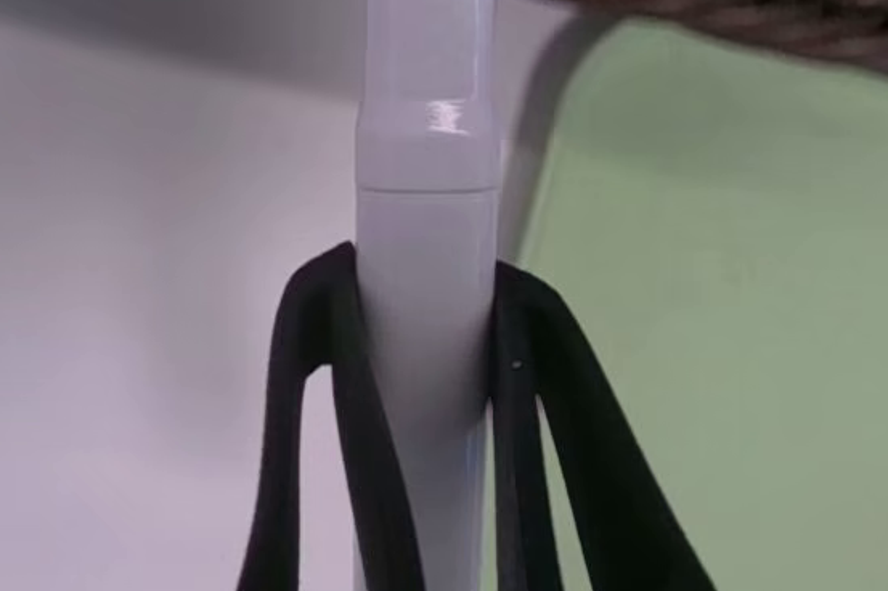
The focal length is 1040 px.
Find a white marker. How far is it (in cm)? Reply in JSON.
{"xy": [424, 222], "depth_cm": 11.5}
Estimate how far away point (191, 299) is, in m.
0.270
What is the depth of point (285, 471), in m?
0.099
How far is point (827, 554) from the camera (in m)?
0.270
